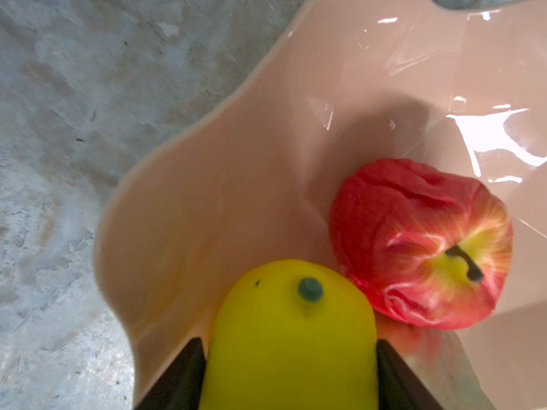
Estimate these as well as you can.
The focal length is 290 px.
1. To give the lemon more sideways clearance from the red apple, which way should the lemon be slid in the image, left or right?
left
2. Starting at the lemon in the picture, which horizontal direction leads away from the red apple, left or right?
left
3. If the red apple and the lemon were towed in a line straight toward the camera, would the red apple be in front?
no
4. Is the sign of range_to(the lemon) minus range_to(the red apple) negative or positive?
negative
